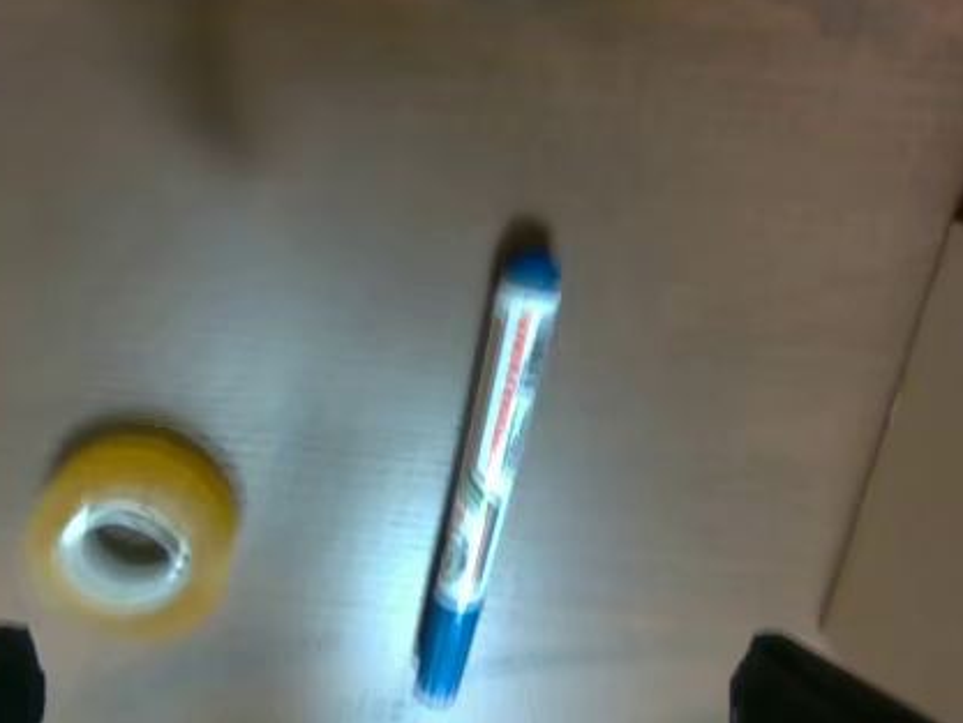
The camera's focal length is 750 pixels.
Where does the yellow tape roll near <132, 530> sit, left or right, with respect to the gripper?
left
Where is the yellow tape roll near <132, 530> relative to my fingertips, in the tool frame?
left: 7.0 centimeters / down: 5.3 centimeters / forward: 10.4 centimeters
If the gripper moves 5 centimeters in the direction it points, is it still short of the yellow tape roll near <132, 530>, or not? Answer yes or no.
yes
